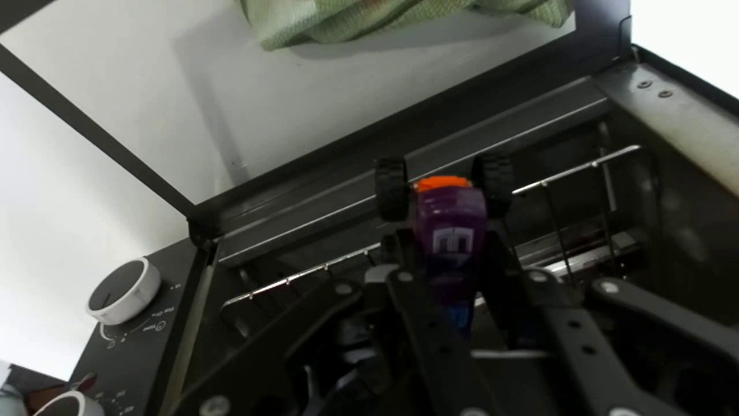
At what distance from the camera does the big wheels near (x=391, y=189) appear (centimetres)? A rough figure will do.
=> 16 centimetres
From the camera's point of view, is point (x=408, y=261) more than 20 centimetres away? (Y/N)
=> N
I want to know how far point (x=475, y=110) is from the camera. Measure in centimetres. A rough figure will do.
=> 25 centimetres
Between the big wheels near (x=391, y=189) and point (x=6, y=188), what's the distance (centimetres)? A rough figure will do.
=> 29 centimetres
